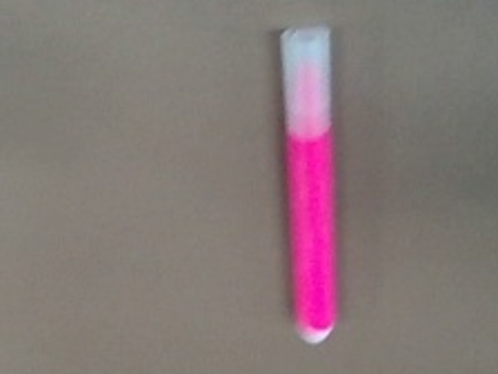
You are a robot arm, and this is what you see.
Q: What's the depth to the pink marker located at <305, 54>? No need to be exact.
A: 11 inches
